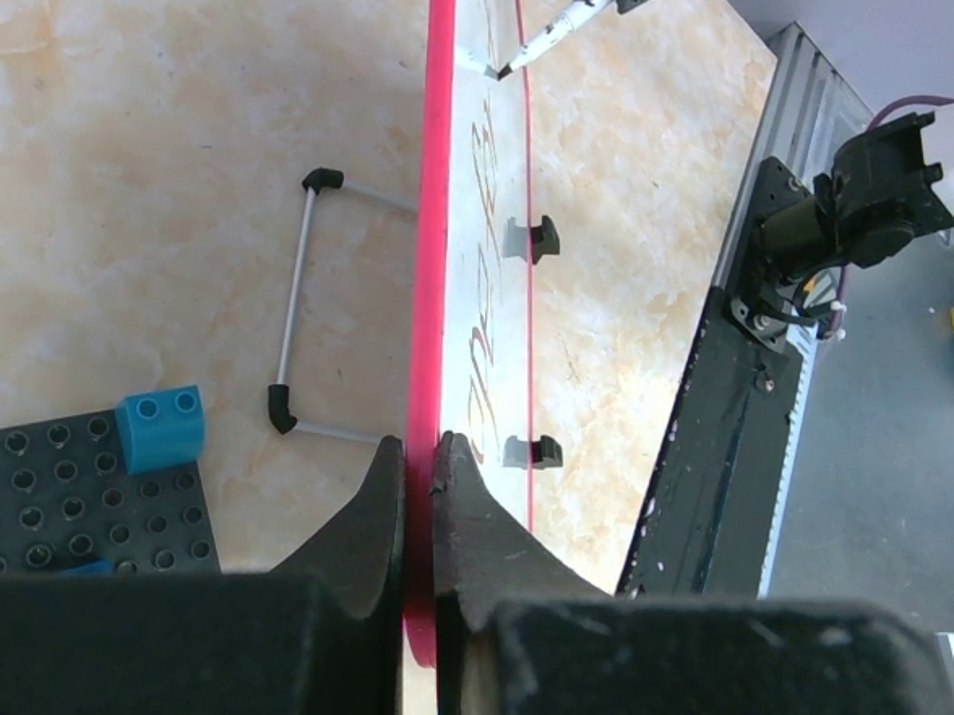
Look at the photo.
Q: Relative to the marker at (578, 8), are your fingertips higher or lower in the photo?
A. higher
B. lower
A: B. lower
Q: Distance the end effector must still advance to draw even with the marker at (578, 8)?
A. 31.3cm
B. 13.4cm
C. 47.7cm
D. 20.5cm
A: D. 20.5cm
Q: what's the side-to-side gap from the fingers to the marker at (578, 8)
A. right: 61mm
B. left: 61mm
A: A. right: 61mm
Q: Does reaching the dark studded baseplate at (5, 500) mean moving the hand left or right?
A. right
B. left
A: B. left
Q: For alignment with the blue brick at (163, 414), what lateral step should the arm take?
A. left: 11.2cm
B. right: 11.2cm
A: A. left: 11.2cm
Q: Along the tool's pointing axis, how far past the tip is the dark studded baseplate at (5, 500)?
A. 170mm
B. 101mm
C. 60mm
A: C. 60mm
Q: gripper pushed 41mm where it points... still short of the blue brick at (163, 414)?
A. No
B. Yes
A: B. Yes
